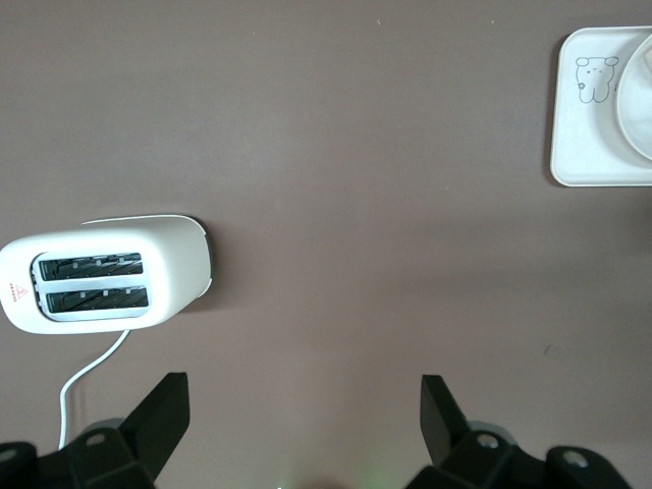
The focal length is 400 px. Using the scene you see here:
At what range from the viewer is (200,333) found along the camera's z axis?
65.1 centimetres

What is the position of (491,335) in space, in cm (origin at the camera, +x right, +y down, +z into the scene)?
(26.4, 14.1, 64.1)

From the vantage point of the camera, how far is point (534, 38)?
566mm

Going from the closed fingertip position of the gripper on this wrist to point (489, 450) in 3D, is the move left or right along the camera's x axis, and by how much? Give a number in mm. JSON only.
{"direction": "right", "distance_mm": 52}

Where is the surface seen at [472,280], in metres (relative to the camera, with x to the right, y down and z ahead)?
(0.227, 0.050, 0.626)

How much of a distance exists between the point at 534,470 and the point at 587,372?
67.9 cm

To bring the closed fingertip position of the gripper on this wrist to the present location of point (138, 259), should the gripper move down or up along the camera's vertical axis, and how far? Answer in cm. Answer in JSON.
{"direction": "up", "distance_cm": 4.9}

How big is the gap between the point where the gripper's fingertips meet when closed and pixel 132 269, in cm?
40.9

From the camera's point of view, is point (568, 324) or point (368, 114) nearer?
point (368, 114)

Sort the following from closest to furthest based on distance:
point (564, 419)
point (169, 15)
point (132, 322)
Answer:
1. point (132, 322)
2. point (169, 15)
3. point (564, 419)

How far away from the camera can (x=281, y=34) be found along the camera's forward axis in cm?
57.1

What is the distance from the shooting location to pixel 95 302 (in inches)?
20.03

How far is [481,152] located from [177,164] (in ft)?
1.519

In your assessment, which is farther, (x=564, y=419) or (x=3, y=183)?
(x=564, y=419)

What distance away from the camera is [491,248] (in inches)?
24.29

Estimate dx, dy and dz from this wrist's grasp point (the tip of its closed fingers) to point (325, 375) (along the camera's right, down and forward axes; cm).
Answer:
(0.4, 14.9, 49.4)

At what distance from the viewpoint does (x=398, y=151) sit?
1.955 feet

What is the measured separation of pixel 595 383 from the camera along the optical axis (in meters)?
0.650

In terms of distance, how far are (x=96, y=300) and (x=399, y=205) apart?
0.444 meters

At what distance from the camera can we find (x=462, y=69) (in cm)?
57.5

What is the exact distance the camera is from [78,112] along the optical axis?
595mm

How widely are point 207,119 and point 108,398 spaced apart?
501 millimetres

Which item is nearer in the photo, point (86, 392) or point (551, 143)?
point (551, 143)

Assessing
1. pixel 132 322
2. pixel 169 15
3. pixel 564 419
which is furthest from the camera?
pixel 564 419

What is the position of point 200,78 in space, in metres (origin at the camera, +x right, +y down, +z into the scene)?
(-0.192, -0.253, 0.584)

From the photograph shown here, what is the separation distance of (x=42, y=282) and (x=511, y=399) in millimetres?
715

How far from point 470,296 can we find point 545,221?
0.164 m
